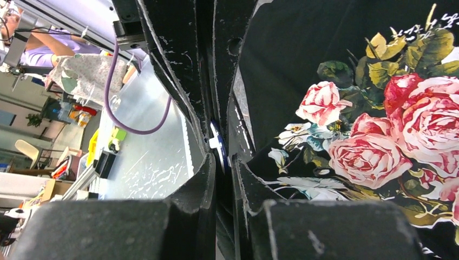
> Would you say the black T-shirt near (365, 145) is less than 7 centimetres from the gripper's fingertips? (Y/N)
N.
